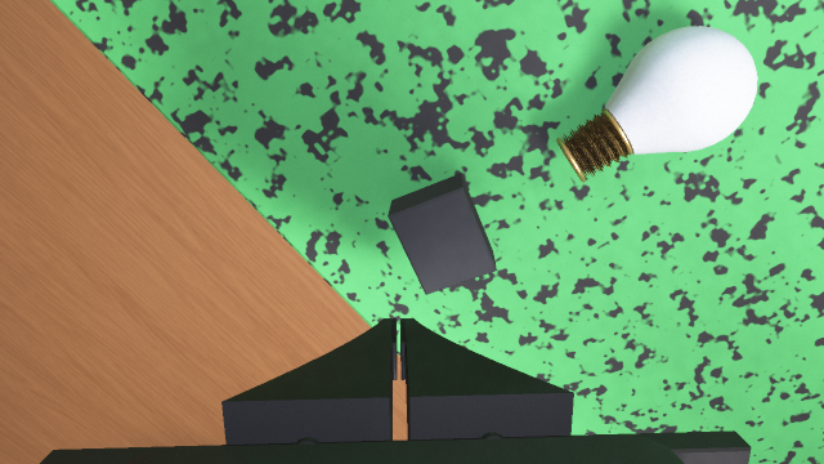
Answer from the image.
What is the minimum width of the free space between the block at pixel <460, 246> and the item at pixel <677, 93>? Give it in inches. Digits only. 1.3
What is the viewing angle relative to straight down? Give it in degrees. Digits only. 24
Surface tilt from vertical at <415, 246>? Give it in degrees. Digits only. 90
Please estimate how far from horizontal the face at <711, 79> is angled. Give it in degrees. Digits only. 19
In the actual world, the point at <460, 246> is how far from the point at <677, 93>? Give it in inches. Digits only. 3.1
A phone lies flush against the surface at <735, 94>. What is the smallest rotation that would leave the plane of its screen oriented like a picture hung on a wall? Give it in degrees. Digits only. 69
